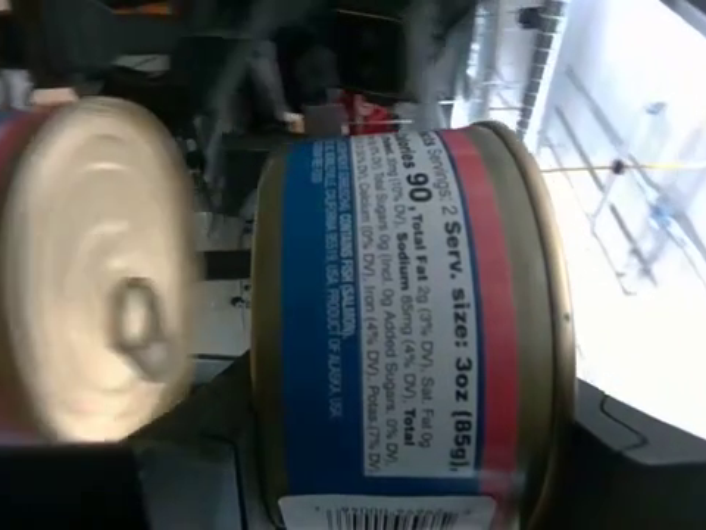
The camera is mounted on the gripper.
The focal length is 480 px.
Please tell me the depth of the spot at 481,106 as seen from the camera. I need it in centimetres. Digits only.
494.9
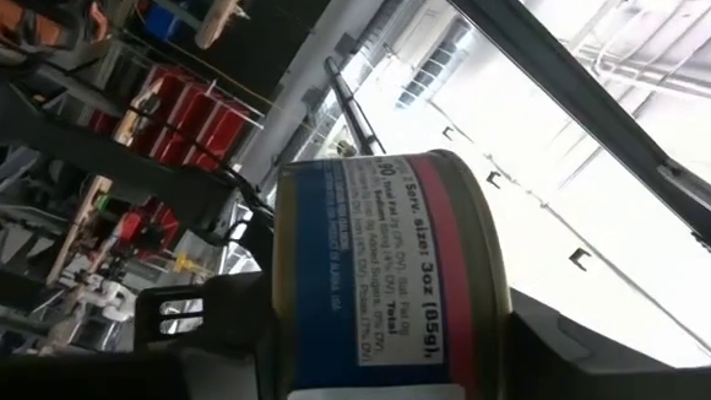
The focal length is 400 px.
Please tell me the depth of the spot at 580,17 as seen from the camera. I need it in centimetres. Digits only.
296.6
